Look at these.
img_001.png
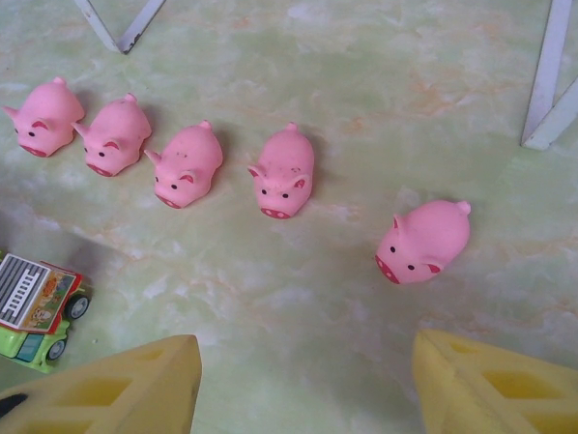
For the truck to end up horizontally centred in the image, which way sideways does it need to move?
Right
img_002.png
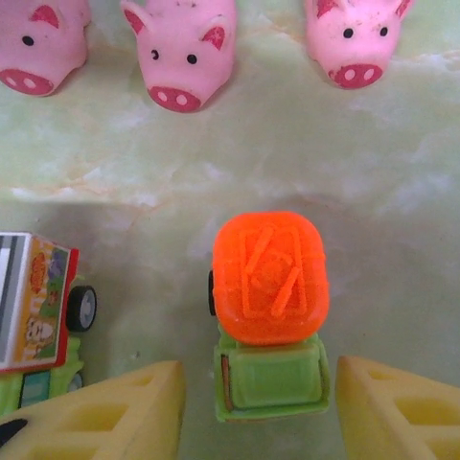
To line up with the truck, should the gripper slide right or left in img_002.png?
Left
